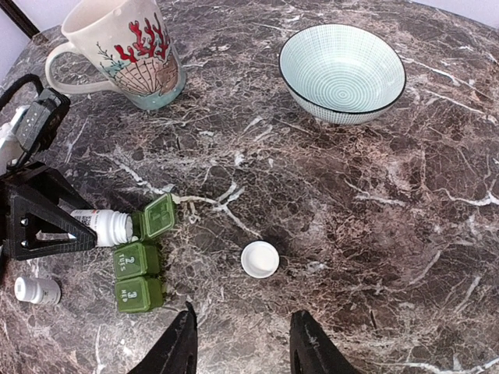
Question: Based on the photo, is the white round cap near (260, 256) narrow enough to grip with fingers that open to 7 centimeters? Write 1 for yes and 0 for no.
Answer: 1

Question: In this image, would the white round cap near (260, 256) be right or left of the bottle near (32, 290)?
Answer: right

